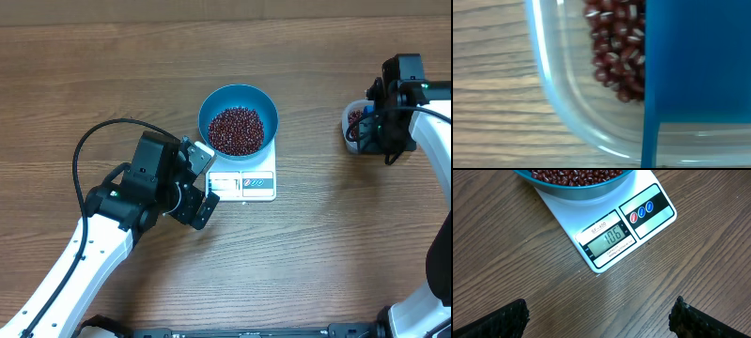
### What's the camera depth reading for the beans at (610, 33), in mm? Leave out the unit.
163

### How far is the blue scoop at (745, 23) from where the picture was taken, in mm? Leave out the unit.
144

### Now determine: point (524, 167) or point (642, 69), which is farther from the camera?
point (524, 167)

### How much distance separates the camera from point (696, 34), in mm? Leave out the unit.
150

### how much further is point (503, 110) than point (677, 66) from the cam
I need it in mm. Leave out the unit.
38

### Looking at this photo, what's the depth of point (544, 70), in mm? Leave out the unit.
184

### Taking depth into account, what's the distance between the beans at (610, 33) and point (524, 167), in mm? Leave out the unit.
106

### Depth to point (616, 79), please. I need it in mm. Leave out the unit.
168

